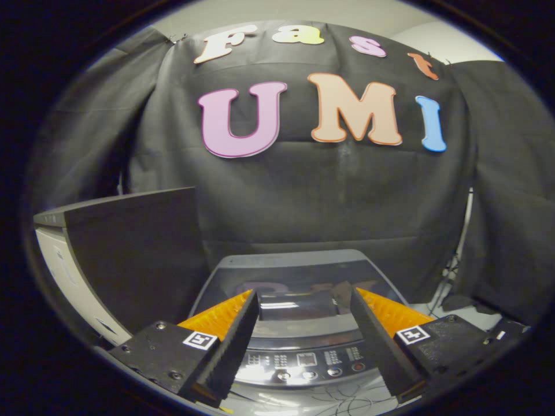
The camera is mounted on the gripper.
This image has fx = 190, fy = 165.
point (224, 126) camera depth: 52 centimeters
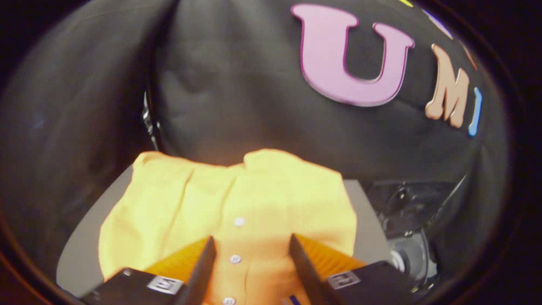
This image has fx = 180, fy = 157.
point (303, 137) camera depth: 49 centimeters
